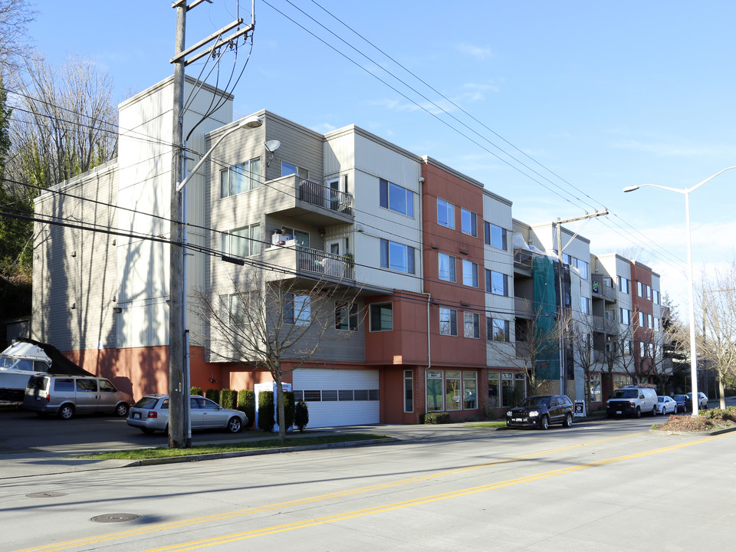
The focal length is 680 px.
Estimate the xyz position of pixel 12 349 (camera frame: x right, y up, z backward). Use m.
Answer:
(-16.33, -3.40, -30.94)

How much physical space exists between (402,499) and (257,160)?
2067 cm

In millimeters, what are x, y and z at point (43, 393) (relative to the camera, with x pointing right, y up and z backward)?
(-12730, -4613, -26399)

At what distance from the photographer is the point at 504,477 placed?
13879 mm

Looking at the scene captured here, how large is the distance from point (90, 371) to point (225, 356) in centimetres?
1078

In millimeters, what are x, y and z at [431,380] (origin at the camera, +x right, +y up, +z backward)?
(3210, -5309, -34304)

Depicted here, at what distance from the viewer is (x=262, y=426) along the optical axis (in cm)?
2669

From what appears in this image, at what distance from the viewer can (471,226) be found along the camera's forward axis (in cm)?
3870

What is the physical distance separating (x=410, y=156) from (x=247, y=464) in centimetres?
2115

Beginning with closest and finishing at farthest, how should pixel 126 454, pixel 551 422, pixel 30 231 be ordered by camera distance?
pixel 126 454
pixel 551 422
pixel 30 231

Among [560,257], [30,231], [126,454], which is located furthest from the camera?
[30,231]

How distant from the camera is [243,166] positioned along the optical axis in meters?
29.7

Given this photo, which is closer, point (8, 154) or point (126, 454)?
point (126, 454)

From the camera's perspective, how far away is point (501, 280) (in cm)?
4153

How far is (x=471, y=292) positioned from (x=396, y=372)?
7451 mm

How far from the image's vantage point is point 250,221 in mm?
29091

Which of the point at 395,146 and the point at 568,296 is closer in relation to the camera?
the point at 395,146

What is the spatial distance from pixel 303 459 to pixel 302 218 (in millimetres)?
13798

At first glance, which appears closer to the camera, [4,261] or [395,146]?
[395,146]

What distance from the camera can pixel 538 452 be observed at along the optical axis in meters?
19.2

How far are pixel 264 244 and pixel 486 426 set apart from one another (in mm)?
13234

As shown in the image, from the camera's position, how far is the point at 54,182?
50.1 meters

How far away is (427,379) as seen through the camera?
1335 inches
